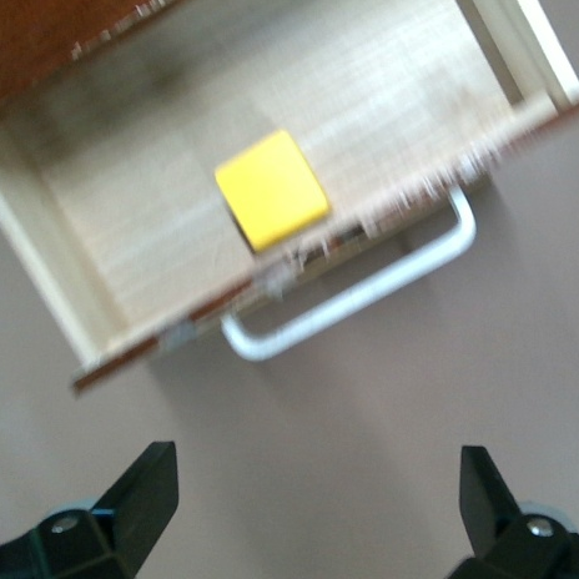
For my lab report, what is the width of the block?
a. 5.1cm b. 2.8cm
a. 5.1cm
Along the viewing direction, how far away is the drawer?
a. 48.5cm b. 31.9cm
b. 31.9cm
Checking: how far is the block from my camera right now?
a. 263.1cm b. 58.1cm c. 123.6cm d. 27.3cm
d. 27.3cm
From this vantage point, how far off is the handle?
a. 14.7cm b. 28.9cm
b. 28.9cm
